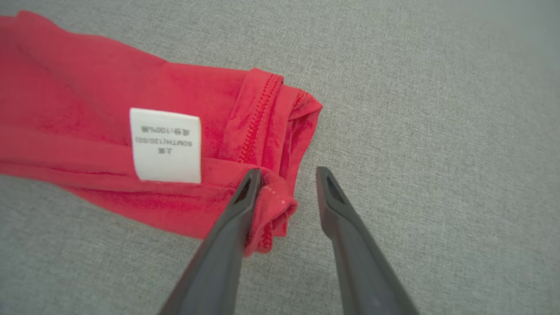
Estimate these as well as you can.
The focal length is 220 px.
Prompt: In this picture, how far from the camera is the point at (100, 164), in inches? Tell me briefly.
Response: It's roughly 4.4 inches from the lens.

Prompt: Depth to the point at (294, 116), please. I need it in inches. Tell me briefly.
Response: 5.4 inches or so.

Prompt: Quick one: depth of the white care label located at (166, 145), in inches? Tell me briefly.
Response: Roughly 3.6 inches.

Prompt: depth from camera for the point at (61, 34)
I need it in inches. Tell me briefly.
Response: It's 5.1 inches away.

